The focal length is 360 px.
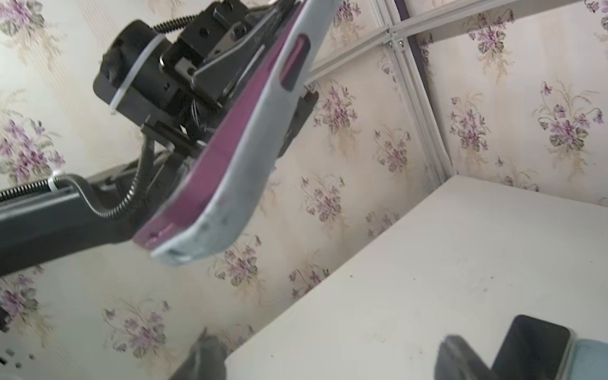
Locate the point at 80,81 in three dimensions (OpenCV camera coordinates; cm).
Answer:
(-38.7, -18.1, 63.0)

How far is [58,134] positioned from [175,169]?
45.9cm

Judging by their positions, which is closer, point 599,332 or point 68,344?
point 599,332

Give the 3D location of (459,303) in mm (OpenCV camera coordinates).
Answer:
(253, 169, 582)

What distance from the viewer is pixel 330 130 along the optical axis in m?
0.83

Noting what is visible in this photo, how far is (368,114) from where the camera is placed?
0.86m

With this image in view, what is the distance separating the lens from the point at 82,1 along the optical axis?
608 mm

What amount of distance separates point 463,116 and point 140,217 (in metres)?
0.76

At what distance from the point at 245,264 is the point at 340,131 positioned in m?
0.35

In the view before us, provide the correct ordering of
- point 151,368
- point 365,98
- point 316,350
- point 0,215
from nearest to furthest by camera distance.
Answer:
point 0,215
point 316,350
point 151,368
point 365,98

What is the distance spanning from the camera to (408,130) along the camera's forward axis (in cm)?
90.4

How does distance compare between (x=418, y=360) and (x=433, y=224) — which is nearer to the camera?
(x=418, y=360)

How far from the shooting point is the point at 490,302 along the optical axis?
1.813 ft

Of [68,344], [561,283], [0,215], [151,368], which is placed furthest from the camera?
[151,368]

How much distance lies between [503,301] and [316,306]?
0.35 meters

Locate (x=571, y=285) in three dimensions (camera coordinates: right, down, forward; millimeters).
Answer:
(390, 128, 508)

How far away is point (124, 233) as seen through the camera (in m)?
0.32

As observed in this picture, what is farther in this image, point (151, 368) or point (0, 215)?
point (151, 368)

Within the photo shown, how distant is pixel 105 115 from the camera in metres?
0.65

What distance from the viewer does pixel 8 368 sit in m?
0.37

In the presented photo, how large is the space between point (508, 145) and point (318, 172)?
0.42m

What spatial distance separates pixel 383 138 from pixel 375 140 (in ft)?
0.08

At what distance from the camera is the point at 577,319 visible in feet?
1.54
